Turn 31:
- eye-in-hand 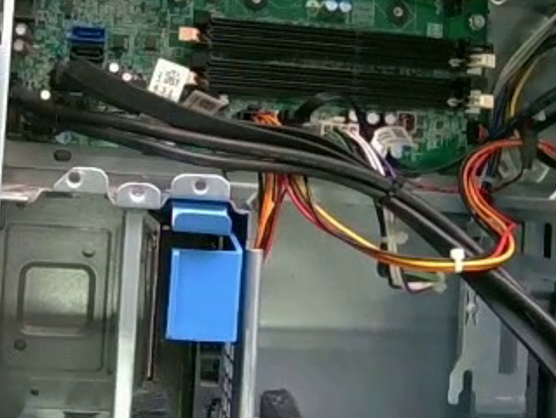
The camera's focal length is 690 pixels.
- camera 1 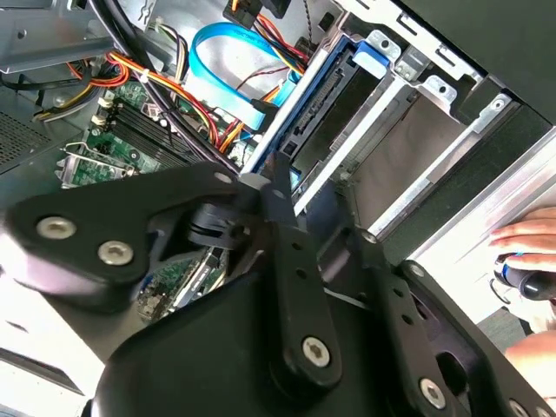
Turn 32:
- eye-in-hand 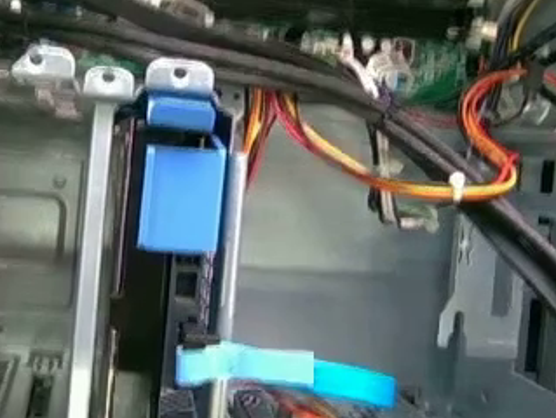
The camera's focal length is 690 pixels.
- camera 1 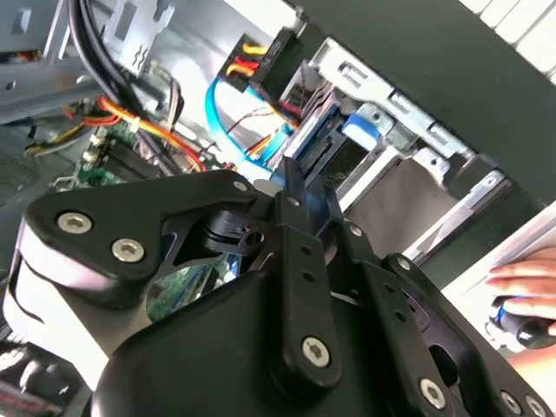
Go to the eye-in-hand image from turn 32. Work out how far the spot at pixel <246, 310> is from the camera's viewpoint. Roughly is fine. approx. 0.35 m
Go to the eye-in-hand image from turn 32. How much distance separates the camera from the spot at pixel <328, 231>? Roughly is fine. approx. 0.36 m
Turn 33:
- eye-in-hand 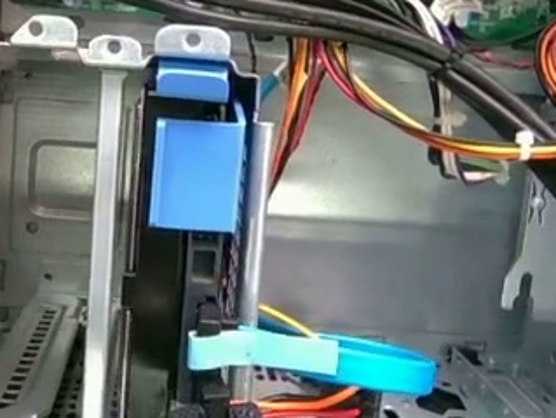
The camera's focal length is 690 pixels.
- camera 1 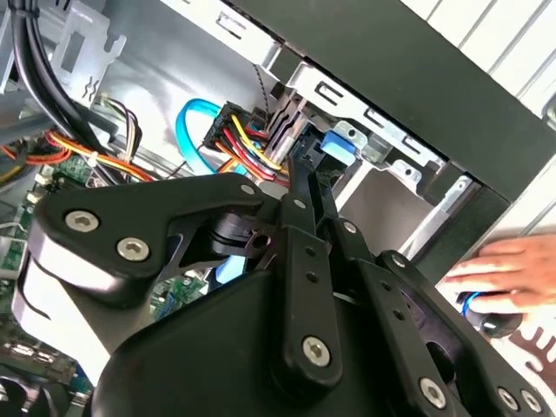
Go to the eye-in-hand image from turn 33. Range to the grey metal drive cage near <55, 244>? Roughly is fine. approx. 0.31 m
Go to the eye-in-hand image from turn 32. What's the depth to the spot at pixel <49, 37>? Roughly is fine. approx. 0.24 m
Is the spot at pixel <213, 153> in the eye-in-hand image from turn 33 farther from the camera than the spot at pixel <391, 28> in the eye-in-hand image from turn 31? no
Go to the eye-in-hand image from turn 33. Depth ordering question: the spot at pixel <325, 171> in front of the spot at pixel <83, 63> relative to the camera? no
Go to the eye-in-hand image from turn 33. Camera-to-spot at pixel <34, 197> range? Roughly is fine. approx. 0.31 m
